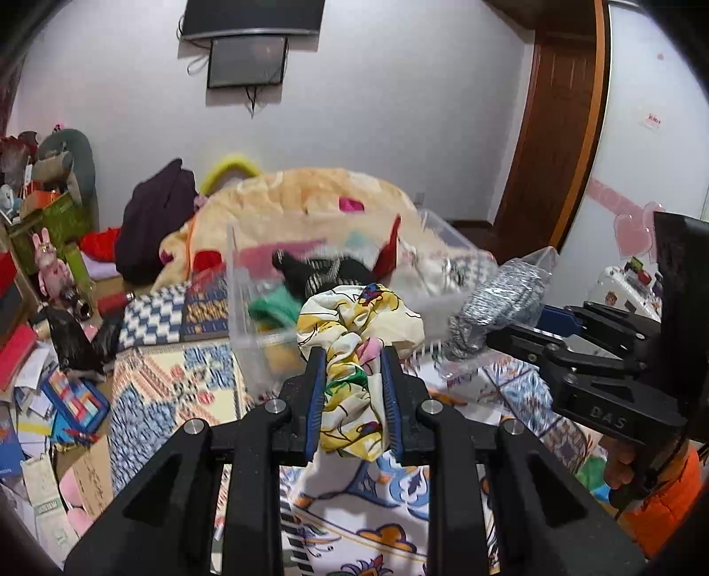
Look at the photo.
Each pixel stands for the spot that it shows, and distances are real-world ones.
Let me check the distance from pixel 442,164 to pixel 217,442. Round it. ~211 cm.
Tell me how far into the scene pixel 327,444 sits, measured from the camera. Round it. ~10 cm.
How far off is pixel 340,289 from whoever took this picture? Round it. ~15 cm.
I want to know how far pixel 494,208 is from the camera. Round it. ~224 cm.
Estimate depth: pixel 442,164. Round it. ~182 cm.
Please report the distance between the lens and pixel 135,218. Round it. ~60 cm.
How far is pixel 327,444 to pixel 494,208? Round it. ~264 cm.
